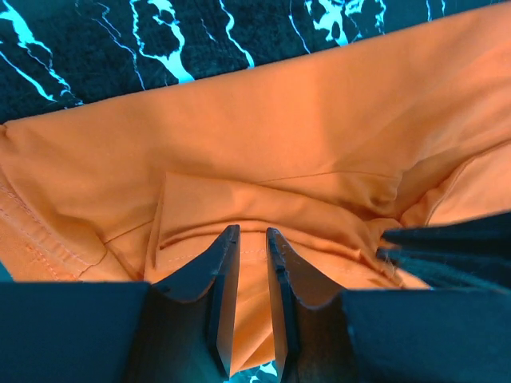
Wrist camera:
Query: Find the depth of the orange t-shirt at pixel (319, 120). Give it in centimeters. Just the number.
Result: 19.7
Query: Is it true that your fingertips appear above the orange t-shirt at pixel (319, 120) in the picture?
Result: No.
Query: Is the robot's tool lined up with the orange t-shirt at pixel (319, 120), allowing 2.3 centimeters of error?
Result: No.
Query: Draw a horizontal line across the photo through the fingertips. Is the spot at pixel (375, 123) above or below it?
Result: Above.
